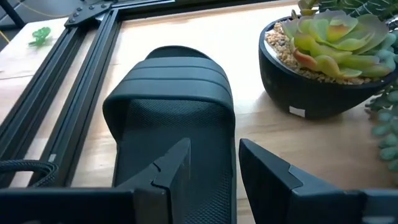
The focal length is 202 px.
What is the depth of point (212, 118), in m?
0.157
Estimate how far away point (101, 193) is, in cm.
3.4
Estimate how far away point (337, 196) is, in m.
0.040
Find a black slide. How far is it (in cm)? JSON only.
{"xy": [171, 118], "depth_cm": 16.5}
